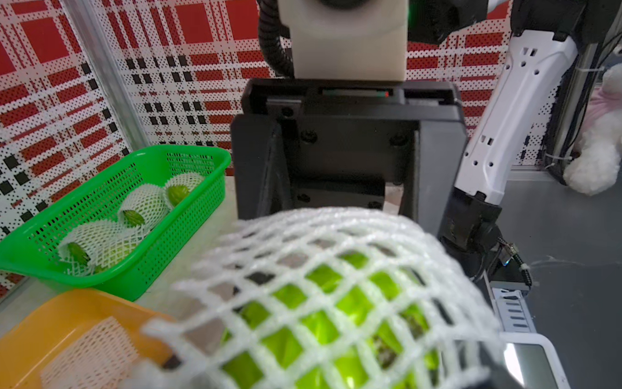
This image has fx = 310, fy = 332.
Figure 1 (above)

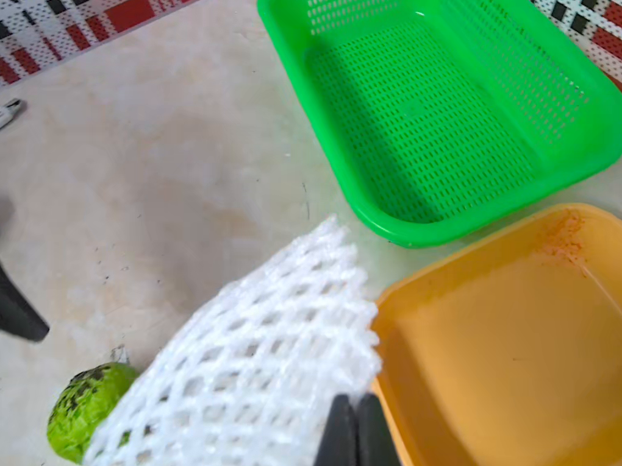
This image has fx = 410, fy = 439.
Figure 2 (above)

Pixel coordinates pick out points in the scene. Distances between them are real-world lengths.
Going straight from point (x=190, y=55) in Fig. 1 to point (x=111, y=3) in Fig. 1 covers 7 inches.
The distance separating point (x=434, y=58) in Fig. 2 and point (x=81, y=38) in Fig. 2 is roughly 21 inches.
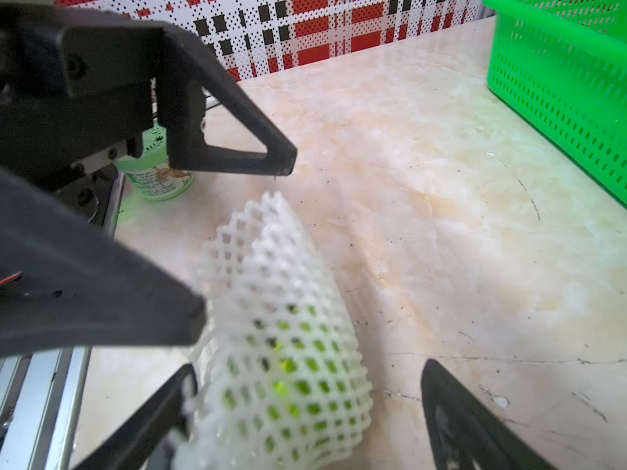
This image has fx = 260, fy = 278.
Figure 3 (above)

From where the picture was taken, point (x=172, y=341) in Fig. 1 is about 3 inches away.
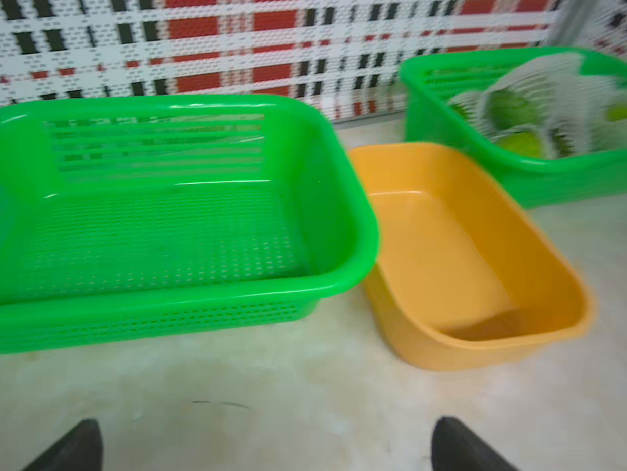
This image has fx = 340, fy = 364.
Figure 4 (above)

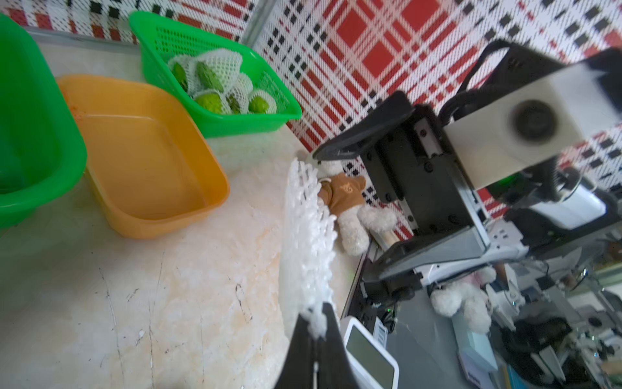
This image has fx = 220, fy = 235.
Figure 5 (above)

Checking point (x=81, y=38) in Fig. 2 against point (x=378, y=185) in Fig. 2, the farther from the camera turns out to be point (x=81, y=38) in Fig. 2.
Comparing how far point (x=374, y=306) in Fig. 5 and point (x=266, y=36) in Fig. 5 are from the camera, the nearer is point (x=374, y=306) in Fig. 5.
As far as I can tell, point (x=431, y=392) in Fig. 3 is 4 inches from the camera.
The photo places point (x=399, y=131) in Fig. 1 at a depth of 5 inches.
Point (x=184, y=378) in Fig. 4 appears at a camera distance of 10 inches.
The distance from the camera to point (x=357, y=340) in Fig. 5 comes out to 16 inches.
